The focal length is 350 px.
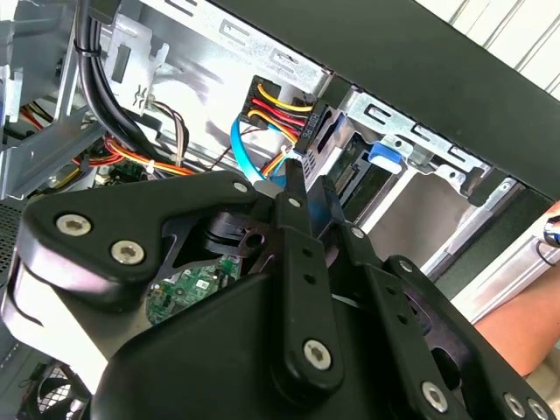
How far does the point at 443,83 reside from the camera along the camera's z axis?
141 millimetres

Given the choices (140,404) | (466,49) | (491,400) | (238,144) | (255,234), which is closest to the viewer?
(140,404)

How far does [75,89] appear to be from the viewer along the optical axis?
211 mm

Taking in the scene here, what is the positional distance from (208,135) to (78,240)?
0.275 m

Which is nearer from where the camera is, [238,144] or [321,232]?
[321,232]

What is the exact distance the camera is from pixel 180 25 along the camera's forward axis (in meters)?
0.280

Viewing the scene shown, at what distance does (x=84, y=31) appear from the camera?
0.159m

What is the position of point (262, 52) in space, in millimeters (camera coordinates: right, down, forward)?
(-7, -62, 138)

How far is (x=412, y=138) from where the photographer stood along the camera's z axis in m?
0.158

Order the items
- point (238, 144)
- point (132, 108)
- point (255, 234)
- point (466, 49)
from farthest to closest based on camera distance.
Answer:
point (132, 108) > point (238, 144) > point (466, 49) > point (255, 234)

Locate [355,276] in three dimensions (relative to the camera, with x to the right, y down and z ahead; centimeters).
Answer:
(2.3, 2.1, 10.4)

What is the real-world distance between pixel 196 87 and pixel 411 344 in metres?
0.286

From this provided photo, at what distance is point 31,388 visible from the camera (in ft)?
1.049

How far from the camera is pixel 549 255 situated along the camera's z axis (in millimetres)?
407

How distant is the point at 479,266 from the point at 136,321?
18.5 cm

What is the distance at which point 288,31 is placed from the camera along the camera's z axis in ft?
0.429

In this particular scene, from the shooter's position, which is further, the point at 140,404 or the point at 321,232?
the point at 321,232

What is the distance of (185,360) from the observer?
2.40 inches

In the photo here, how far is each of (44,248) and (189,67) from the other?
0.268 meters

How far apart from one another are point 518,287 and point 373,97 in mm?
420

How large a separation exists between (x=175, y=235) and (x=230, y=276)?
293 mm

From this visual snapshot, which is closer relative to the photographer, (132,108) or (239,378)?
(239,378)

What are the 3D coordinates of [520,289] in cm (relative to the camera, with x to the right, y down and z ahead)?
(30.9, 10.4, 43.9)
